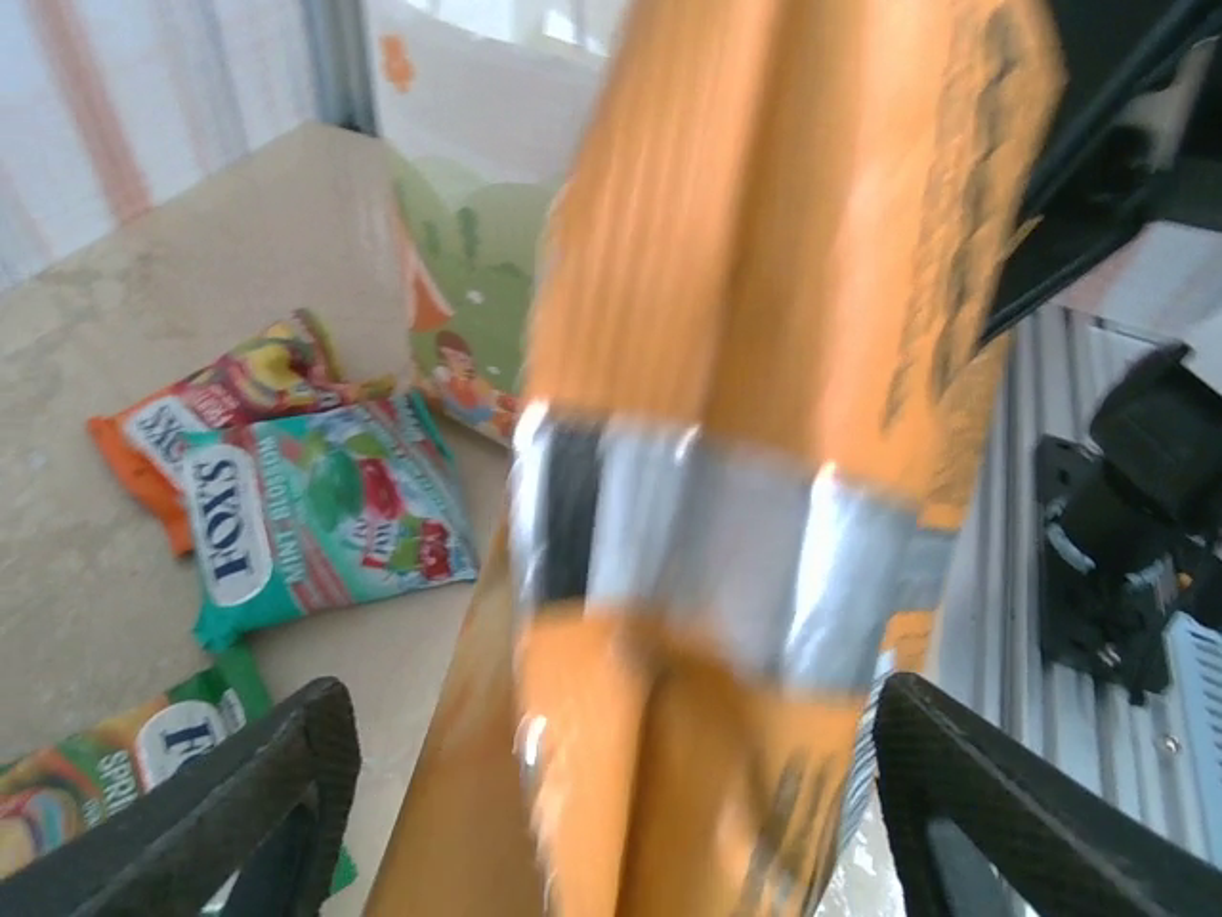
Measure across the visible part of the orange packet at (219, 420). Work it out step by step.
Actual size ≈ 15.9 cm
Endpoints: (130, 491), (328, 335)
Size in pixels = √((328 - 130)² + (491 - 335)²) = 252 px
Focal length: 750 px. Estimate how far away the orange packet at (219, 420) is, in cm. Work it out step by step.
Depth = focal length · actual size / size in pixels = 750 · 15.9 / 252 = 47.3 cm
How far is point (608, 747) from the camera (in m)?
0.06
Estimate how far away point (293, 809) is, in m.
0.09
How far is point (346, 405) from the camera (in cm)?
46.4
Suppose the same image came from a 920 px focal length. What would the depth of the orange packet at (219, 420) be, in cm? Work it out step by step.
Depth = focal length · actual size / size in pixels = 920 · 15.9 / 252 = 58.0 cm
